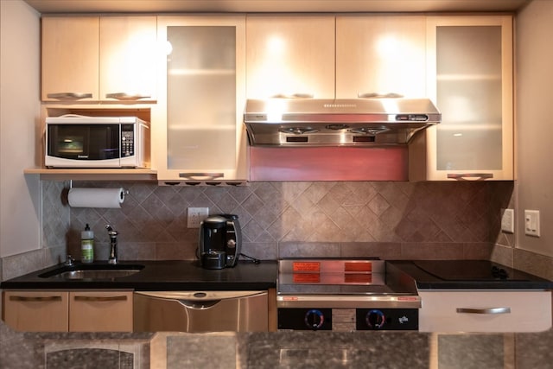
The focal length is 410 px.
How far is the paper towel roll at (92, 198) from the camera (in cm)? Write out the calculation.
Endpoints: (67, 197), (125, 198)
Physical span: about 34.8 cm
Span in the image = sqrt((125 - 67)^2 + (198 - 197)^2) = 58 px
Depth = focal length * physical span / span in the image = 410 * 34.8 / 58 = 246.0 cm
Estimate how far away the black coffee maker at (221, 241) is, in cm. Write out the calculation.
Endpoints: (219, 214), (219, 269)
Physical span: about 31.4 cm
Span in the image = 269 - 214 = 55 px
Depth = focal length * physical span / span in the image = 410 * 31.4 / 55 = 234.1 cm
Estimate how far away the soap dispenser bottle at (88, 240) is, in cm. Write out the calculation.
Endpoints: (87, 223), (87, 262)
Physical span: about 24.0 cm
Span in the image = 262 - 223 = 39 px
Depth = focal length * physical span / span in the image = 410 * 24.0 / 39 = 252.3 cm
